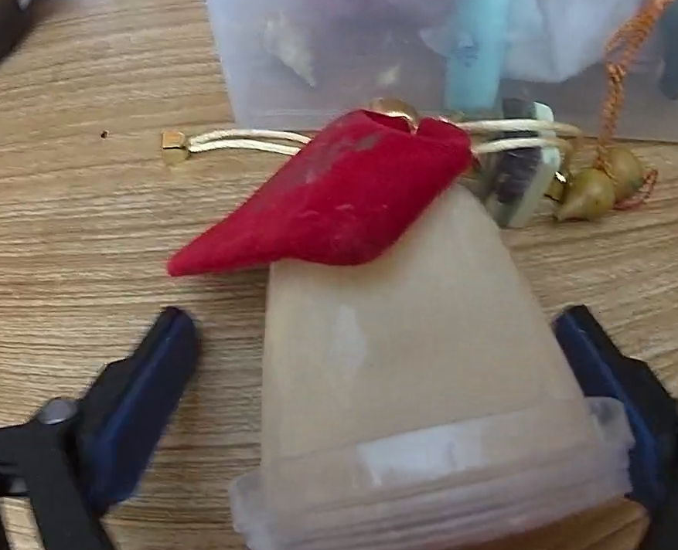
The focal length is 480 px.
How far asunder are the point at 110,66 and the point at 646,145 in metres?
0.239

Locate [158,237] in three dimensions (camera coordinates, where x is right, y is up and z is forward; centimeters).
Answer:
(-5.7, 1.0, 14.2)

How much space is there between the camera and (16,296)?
0.426 ft

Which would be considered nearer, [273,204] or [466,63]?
[273,204]

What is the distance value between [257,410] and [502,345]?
68 millimetres

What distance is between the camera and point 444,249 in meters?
0.094

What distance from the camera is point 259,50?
0.129 metres

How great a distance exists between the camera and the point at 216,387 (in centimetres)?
12.1

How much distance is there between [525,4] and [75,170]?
0.162 metres

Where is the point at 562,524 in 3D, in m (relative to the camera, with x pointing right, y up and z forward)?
(0.055, -0.069, 0.103)

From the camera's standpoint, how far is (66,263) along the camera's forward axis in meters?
0.137

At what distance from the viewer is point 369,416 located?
0.071 metres

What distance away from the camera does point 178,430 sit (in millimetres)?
115

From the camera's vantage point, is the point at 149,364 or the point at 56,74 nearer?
the point at 149,364

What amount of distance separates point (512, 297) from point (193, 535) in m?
0.094

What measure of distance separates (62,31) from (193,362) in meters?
0.199

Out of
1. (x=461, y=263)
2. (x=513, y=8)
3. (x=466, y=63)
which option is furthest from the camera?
(x=466, y=63)

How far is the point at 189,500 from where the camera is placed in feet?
0.351

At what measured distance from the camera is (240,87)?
14.4cm

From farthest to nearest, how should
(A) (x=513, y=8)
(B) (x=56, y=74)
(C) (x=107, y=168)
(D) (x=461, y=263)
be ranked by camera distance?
(B) (x=56, y=74)
(C) (x=107, y=168)
(A) (x=513, y=8)
(D) (x=461, y=263)

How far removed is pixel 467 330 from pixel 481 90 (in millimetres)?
98

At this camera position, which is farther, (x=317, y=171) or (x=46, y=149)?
(x=46, y=149)

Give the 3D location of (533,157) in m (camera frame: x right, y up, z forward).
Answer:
(0.054, 0.031, 0.120)
